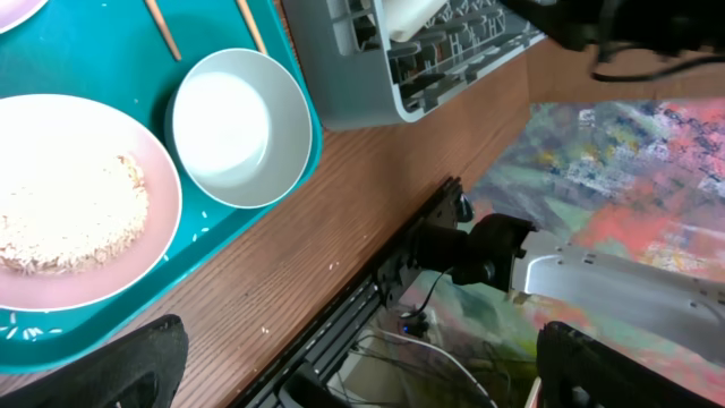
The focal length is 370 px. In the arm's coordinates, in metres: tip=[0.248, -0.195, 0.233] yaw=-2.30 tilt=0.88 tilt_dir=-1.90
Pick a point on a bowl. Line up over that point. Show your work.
Bowl: pixel (238, 113)
Spot straight below the gripper: (112, 218)
Error right in the image ≈ 0.103 m
Error up in the image ≈ 0.077 m
Image right, in the arm's axes = (cos(yaw), sin(yaw)) = (cos(-2.30), sin(-2.30)) = (-0.666, -0.746)
Image up, in the arm's axes = (-sin(yaw), cos(yaw)) = (0.746, -0.666)
Move = error right × image right + error up × image up = 0.103 × (-0.666, -0.746) + 0.077 × (0.746, -0.666) = (-0.011, -0.128) m
Target = tip + move = (0.248, -0.195) + (-0.011, -0.128) = (0.237, -0.323) m
Length of the move = √((-0.011)² + (-0.128)²) = 0.128 m
Lined up before moving (within 0.02 m)? 0.128 ≥ 0.02, so no
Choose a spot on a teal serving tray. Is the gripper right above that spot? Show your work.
Teal serving tray: pixel (86, 51)
Spot straight below the gripper: (112, 218)
Error right in the image ≈ -0.002 m
Error up in the image ≈ 0.109 m
Image right, in the arm's axes = (cos(yaw), sin(yaw)) = (cos(-2.30), sin(-2.30)) = (-0.666, -0.746)
Image up, in the arm's axes = (-sin(yaw), cos(yaw)) = (0.746, -0.666)
Move = error right × image right + error up × image up = -0.002 × (-0.666, -0.746) + 0.109 × (0.746, -0.666) = (0.083, -0.071) m
Target = tip + move = (0.248, -0.195) + (0.083, -0.071) = (0.331, -0.266) m
Length of the move = √(0.083² + (-0.071)²) = 0.109 m
Lined up (within 0.02 m)? 0.109 ≥ 0.02, so no
